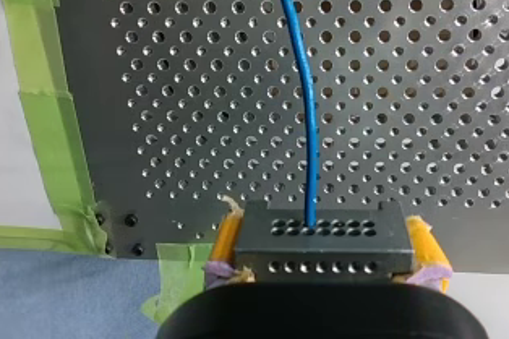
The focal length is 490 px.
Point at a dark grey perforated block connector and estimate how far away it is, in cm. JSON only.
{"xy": [321, 250], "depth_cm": 11.0}
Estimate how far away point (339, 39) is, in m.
0.339
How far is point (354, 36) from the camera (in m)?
0.342
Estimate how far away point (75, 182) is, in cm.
41.2
